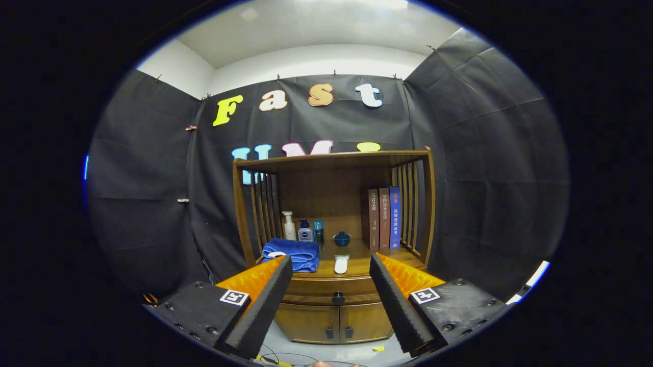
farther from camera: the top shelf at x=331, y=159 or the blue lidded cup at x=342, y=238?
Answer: the blue lidded cup
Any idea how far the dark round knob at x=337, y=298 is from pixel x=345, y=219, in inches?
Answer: 17.0 in
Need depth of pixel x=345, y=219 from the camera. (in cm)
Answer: 76.4 cm
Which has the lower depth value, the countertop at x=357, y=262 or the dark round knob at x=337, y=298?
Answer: the dark round knob
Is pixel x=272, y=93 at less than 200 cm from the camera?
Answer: yes
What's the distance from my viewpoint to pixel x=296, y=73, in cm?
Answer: 114.0 cm
